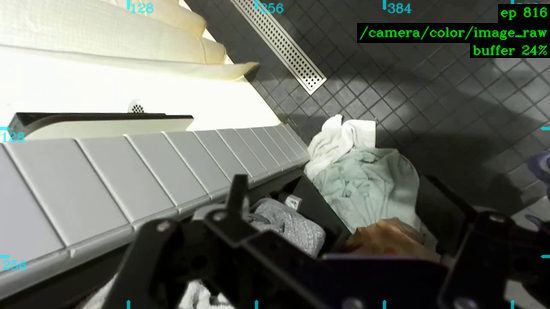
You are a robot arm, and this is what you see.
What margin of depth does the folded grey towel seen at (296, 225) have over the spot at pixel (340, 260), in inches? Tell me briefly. By about 20.5 inches.
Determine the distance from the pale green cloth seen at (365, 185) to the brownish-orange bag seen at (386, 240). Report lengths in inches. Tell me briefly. Roughly 8.7 inches in a straight line.
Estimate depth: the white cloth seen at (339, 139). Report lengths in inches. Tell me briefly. The camera is 38.8 inches from the white cloth seen at (339, 139).
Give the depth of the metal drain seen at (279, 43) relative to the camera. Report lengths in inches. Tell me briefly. Maybe 41.3 inches.
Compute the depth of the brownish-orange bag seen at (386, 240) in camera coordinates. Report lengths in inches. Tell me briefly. Depth: 28.8 inches.
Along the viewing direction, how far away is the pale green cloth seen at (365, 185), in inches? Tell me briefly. The depth is 36.3 inches.
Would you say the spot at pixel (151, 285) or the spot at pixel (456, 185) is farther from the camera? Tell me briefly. The spot at pixel (456, 185) is further.
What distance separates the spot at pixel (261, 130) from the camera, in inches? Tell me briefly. Somewhere near 33.1 inches.
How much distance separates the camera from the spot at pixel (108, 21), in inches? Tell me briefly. It's 26.8 inches away.
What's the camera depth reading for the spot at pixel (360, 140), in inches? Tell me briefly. It's about 38.9 inches away.
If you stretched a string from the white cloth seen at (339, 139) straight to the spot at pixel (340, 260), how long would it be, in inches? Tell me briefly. approx 35.8 inches
